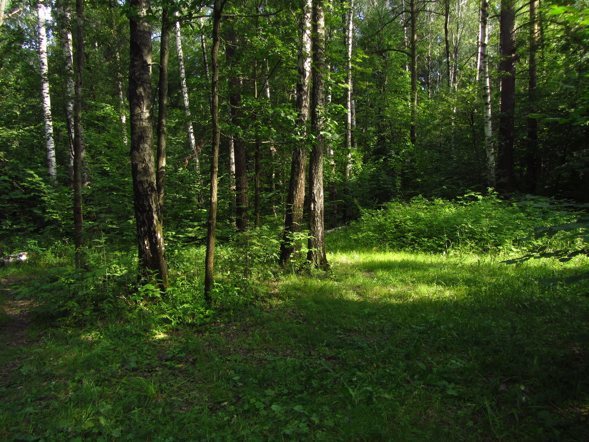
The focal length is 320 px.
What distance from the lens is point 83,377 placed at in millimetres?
3553

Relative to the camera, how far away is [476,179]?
14008 millimetres

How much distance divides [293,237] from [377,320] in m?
2.80

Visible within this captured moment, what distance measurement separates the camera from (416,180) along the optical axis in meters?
16.1

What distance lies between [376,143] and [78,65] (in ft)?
57.6

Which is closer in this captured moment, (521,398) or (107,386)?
(521,398)

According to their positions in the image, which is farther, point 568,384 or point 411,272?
point 411,272

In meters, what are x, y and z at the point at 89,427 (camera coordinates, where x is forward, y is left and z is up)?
(2.81, 1.79, -1.81)

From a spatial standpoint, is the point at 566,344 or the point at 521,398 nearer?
the point at 521,398

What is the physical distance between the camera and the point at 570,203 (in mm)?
3264

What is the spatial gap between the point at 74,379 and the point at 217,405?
1.71 m

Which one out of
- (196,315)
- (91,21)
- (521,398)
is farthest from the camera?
(91,21)

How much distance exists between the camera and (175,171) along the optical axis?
32.6ft

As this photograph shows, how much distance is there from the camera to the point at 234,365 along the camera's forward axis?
12.3ft

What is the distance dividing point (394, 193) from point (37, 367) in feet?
51.5

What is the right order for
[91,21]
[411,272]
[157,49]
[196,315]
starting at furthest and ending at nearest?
1. [157,49]
2. [91,21]
3. [411,272]
4. [196,315]

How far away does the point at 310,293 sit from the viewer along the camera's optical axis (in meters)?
5.97

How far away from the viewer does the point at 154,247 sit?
5.45 m

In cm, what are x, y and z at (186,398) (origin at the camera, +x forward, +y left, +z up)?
(322, 108, -178)

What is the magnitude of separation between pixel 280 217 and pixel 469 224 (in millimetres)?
5290

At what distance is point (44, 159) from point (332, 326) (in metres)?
16.1

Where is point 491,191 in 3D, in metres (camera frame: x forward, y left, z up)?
(11.62, -7.11, 1.06)

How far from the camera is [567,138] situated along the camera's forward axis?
37.8ft
